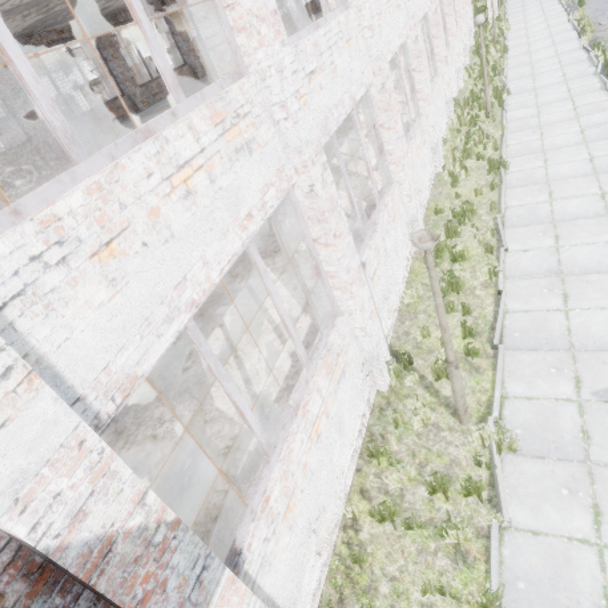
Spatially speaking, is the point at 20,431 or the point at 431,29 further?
the point at 431,29

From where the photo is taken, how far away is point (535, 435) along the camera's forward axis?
239 inches

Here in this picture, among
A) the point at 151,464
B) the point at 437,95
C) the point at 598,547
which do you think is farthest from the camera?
the point at 437,95

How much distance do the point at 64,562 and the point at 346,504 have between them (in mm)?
4572

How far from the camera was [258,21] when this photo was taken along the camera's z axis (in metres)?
4.38

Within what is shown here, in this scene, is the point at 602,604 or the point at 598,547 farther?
the point at 598,547

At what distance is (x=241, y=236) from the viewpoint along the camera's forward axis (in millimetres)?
4266

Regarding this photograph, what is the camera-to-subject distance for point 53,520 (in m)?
2.27

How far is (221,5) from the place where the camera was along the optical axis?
4.35m

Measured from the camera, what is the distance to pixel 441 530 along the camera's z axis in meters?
5.27

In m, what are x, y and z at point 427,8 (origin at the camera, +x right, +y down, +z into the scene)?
(4.08, -9.81, 14.16)

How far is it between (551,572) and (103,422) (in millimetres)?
5029

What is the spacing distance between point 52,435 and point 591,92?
18.3m

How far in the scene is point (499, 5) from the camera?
3197 cm

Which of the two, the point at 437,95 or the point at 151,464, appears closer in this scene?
the point at 151,464

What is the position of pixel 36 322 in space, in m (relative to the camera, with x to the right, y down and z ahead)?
(-1.56, 0.11, 2.43)

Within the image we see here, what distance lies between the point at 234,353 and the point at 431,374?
11.7 ft

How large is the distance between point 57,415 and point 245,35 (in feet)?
13.7

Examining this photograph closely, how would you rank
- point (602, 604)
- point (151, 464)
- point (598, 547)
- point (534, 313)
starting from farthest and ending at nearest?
point (534, 313) → point (151, 464) → point (598, 547) → point (602, 604)

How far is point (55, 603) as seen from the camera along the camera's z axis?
246 centimetres

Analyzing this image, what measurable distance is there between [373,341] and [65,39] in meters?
14.6

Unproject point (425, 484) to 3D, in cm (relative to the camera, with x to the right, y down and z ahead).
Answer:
(159, 238, 571)

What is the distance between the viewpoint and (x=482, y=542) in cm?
527
